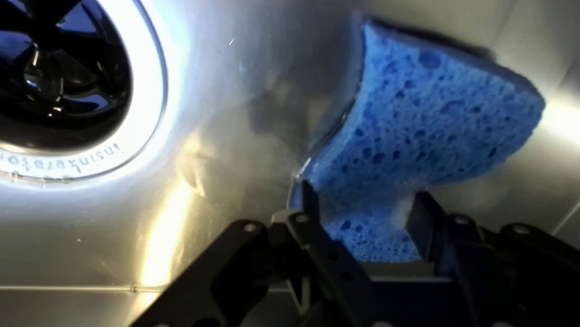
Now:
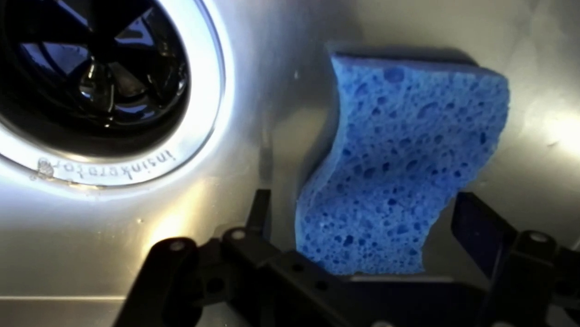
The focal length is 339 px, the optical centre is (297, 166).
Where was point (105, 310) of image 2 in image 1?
[64, 301]
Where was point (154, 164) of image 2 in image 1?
[102, 158]
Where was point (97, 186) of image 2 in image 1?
[45, 179]
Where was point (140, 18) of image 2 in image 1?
[80, 4]
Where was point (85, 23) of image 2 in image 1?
[24, 9]
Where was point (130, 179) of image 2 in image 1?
[79, 172]
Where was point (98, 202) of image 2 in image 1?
[47, 195]
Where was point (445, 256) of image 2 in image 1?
hidden
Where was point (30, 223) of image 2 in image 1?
out of view
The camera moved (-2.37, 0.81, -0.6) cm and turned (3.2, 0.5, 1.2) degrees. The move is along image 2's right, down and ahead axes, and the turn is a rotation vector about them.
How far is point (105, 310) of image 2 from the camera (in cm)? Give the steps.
In image 1: (64, 301)
Lens distortion: small
Corrected for the turn = (64, 301) rotated by (-3.2, -0.5, -1.2) degrees = (57, 329)
Disparity in x = 57 - 105 = -48 px
Pixels from centre = 57 - 297 = -240 px
Depth = (focal length · move right - pixels from centre · move ahead) / disparity = (339 · (-2.37) - (-240) · (-0.6)) / (-48) = (-803.43 - 144) / (-48) = -947.43 / (-48) = 19.7 cm
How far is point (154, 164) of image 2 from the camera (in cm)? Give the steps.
In image 1: (102, 158)
Lens distortion: small
Corrected for the turn = (102, 158) rotated by (-3.2, -0.5, -1.2) degrees = (98, 181)
Disparity in x = 98 - 154 = -56 px
Pixels from centre = 98 - 297 = -199 px
Depth = (focal length · move right - pixels from centre · move ahead) / disparity = (339 · (-2.37) - (-199) · (-0.6)) / (-56) = (-803.43 - 119.4) / (-56) = -922.83 / (-56) = 16.5 cm
